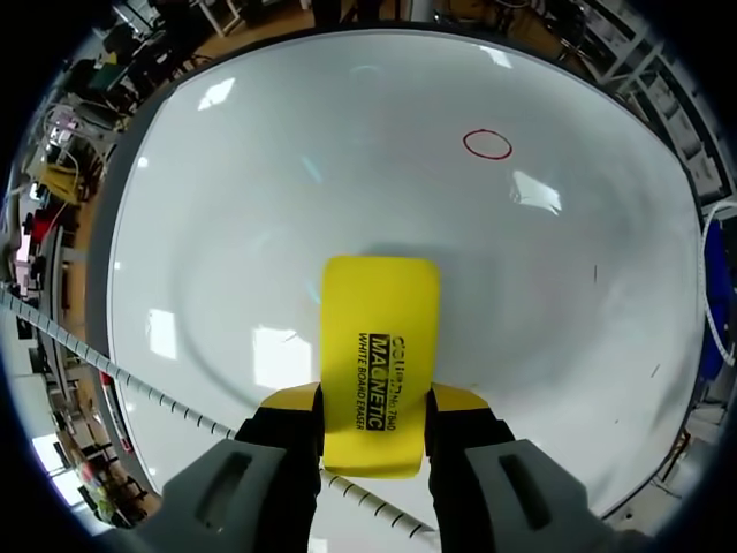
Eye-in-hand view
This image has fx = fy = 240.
<question>Tell me which of the yellow eraser at (381, 327) and the whiteboard at (230, 232) is more distant from the lens.</question>
<answer>the whiteboard</answer>
<question>From the camera's viewpoint, is the point at (567, 333) closer in than the point at (240, 179)? Yes or no?</question>
<answer>yes</answer>
<question>At what distance from the camera does the point at (267, 383) appear? In centimeters, please. Roughly is fine. Don't use digits.</question>
<answer>thirteen centimetres</answer>
<question>Give the depth of the single red circle at (487, 143) relative to the camera. In centimeters, please. Roughly is fine. Don't use digits.</question>
<answer>thirteen centimetres</answer>
<question>Report the depth value at the point at (282, 271). In centimeters, please. Roughly is fine. Don't use digits.</question>
<answer>thirteen centimetres</answer>
<question>Verify: the point at (479, 235) has smaller depth from the camera than the point at (331, 326). Yes or no?</question>
<answer>no</answer>
<question>Judge whether the point at (370, 366) lies more than 4 centimetres away from the camera. Yes or no?</question>
<answer>yes</answer>
